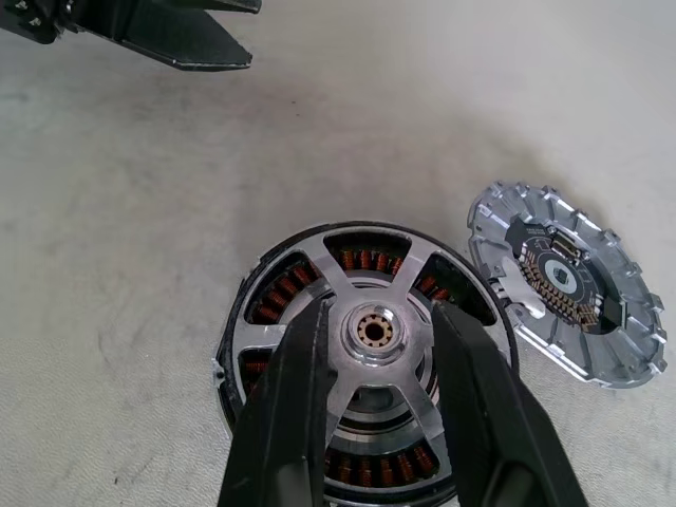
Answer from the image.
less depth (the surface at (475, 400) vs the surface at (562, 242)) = surface at (475, 400)
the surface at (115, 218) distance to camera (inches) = 6.4
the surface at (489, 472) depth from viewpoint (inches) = 2.4
